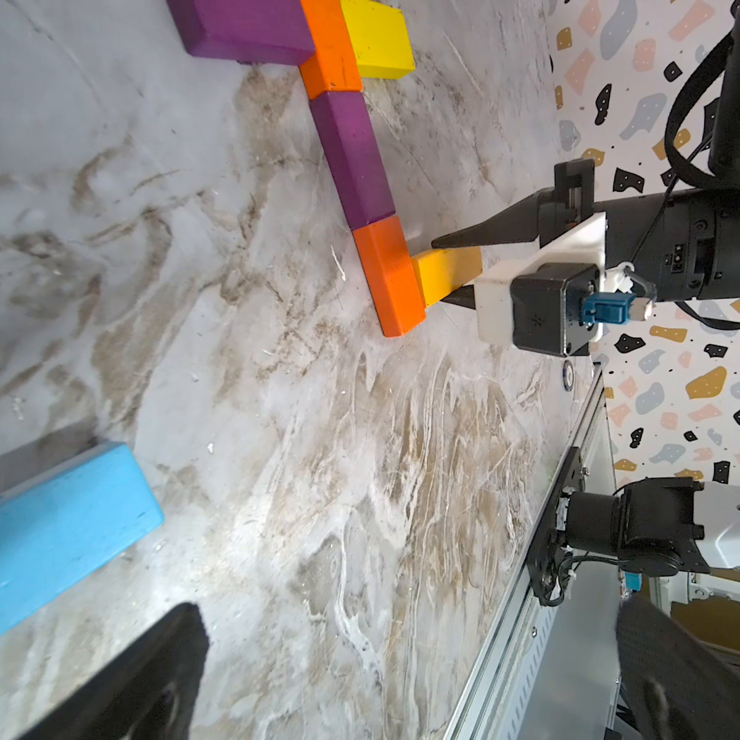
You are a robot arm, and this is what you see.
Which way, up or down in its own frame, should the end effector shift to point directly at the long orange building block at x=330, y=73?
up
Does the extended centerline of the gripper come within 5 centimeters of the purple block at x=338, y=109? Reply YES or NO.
NO
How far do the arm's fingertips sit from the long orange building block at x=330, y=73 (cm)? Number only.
22.4
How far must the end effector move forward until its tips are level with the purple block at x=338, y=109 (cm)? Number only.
18.1
